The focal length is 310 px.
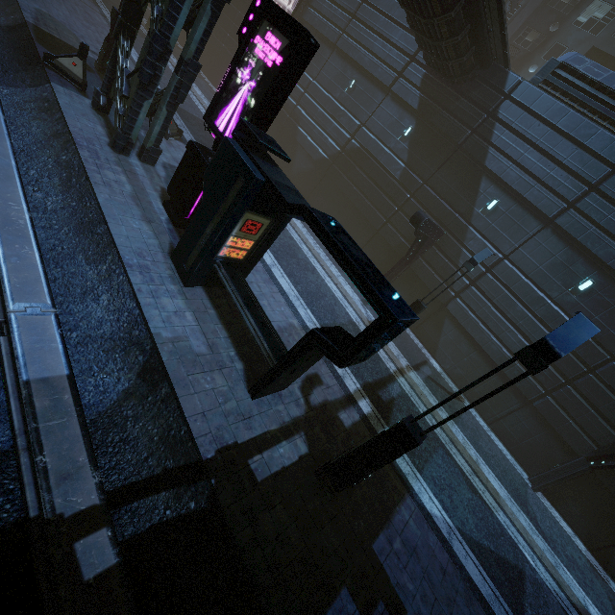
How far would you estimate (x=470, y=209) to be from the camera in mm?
16109

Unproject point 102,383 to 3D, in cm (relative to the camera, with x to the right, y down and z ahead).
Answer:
(-398, 148, 596)

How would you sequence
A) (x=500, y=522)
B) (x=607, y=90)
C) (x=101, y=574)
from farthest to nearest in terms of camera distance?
(x=607, y=90)
(x=500, y=522)
(x=101, y=574)

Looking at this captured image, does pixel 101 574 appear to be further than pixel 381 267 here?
No

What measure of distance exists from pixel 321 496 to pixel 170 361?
4.18m

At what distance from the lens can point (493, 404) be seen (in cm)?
1548

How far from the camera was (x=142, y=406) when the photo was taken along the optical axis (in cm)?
587

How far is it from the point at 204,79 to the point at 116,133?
24.0 meters

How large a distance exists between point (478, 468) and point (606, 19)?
34.4 metres

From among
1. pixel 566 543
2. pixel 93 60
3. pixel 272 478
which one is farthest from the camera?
pixel 93 60

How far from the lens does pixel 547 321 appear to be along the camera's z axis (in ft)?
46.1

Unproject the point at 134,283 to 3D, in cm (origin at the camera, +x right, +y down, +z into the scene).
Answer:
(-392, -53, 695)

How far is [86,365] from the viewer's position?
6.06 meters

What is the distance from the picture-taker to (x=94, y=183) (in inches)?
331

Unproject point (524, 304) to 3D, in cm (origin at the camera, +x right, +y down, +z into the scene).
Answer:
(1031, -16, 1463)

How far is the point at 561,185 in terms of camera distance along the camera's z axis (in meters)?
13.8

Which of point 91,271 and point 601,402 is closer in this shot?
point 91,271

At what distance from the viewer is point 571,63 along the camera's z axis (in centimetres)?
1402

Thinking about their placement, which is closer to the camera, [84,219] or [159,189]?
[84,219]

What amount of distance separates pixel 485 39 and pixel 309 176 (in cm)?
1179

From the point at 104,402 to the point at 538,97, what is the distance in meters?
20.4

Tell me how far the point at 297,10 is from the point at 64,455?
99.6ft

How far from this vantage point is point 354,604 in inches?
211
